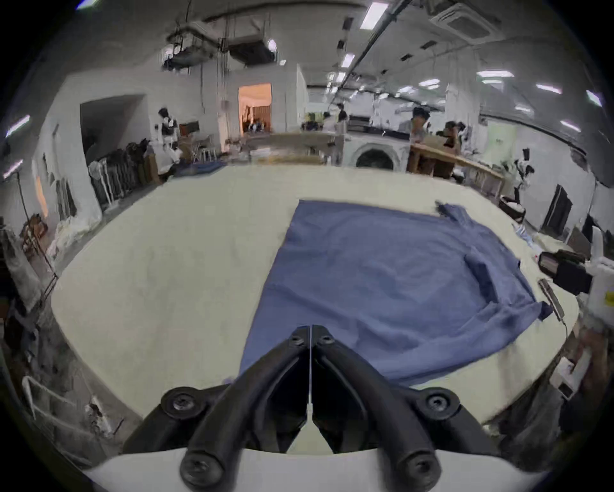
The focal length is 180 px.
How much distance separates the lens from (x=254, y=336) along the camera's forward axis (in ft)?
0.649

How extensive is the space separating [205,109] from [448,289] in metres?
6.628

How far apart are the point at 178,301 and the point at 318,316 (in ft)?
0.690

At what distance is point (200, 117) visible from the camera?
4088 mm

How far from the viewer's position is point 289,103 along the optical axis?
4.657 metres

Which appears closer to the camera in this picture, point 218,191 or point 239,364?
point 239,364

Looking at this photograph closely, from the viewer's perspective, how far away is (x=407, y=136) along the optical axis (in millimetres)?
1189

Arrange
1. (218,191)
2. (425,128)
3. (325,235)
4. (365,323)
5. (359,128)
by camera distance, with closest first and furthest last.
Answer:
(365,323) < (325,235) < (218,191) < (359,128) < (425,128)

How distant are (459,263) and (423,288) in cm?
14.8

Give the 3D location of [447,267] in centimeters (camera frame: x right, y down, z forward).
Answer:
(28.5, 4.3, 29.8)

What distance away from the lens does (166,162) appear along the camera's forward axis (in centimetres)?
270.2

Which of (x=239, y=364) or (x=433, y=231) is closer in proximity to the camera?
(x=239, y=364)

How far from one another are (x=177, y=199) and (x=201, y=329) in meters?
0.551

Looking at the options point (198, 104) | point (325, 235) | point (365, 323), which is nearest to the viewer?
point (365, 323)

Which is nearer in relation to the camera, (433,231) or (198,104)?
(433,231)

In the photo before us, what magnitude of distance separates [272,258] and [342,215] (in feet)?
0.677

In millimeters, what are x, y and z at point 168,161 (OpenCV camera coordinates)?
(-2754, -1675, 2671)

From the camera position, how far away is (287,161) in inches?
66.70

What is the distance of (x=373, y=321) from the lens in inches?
8.49

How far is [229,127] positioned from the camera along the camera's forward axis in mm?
4924

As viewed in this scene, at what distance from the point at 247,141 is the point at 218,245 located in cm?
142.8

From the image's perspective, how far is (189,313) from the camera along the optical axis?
213 mm

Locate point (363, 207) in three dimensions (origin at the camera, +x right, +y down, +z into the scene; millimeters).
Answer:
(147, -102, 458)
